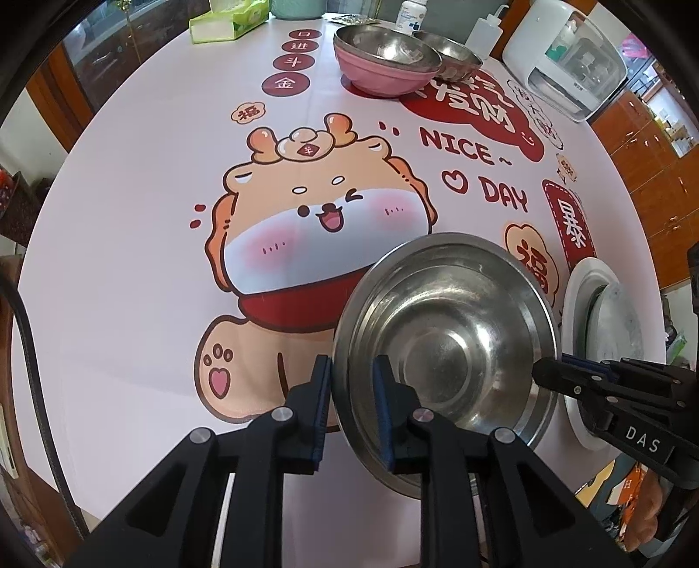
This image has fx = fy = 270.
**Question:** camera distance: the pink bowl at [385, 71] less than the round table at [130, 261]? Answer yes or no.
**Answer:** no

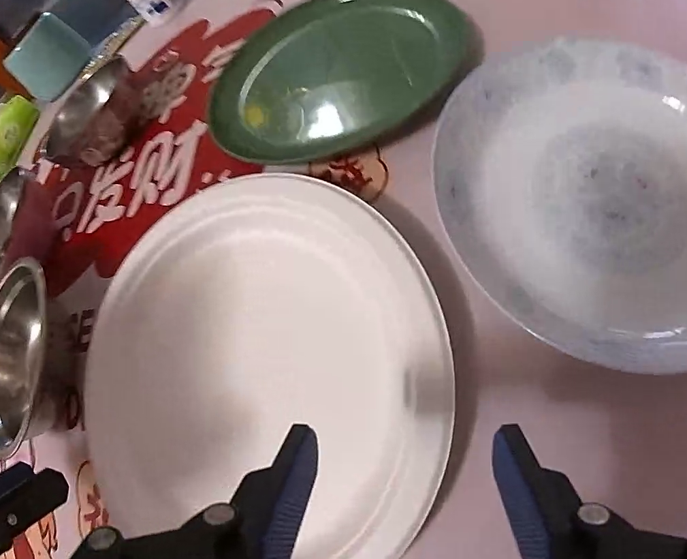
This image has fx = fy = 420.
**Question:** camera distance: the point at [397, 103] less than the pale blue patterned plate at [615, 203]? Answer yes or no.
**Answer:** no

